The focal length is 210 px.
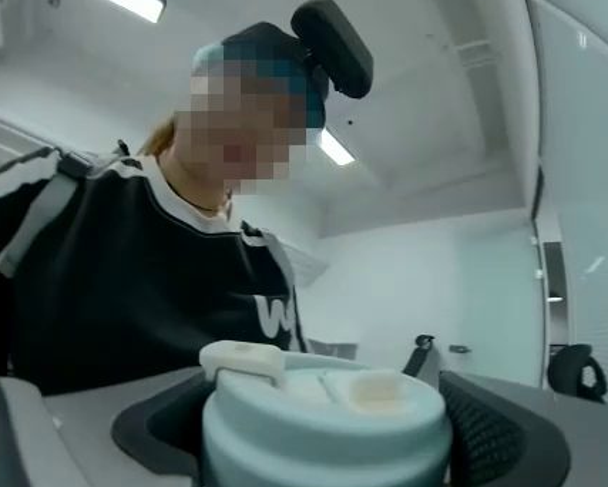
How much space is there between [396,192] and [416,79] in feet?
4.97

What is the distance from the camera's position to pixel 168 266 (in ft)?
0.75

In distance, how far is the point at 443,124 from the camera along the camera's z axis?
2078mm

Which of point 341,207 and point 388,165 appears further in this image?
point 341,207

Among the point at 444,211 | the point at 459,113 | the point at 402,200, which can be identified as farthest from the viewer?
the point at 402,200

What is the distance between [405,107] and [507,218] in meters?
1.61

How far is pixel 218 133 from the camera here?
229 mm

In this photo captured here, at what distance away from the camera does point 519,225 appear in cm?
155.3

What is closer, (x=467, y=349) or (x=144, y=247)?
(x=144, y=247)

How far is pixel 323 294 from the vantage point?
10.734 ft

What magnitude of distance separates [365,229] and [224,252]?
299.8 centimetres

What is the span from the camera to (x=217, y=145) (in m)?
0.24

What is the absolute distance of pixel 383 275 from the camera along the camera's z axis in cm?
260.3

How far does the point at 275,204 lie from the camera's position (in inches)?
130.99

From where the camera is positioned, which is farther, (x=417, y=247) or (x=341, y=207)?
(x=341, y=207)

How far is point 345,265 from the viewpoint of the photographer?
10.311ft

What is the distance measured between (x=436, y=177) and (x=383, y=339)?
2.19 m

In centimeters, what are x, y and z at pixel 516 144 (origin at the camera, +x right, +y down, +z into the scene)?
(200.3, -105.0, 145.7)

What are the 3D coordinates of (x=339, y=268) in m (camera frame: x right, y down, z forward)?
(0.537, 0.374, 3.216)

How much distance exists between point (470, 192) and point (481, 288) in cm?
113.2

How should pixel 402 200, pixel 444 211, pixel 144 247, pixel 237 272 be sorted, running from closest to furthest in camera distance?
1. pixel 144 247
2. pixel 237 272
3. pixel 444 211
4. pixel 402 200

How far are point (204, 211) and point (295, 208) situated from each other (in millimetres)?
3298

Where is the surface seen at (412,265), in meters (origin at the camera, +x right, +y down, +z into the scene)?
(1.275, 0.242, 2.343)
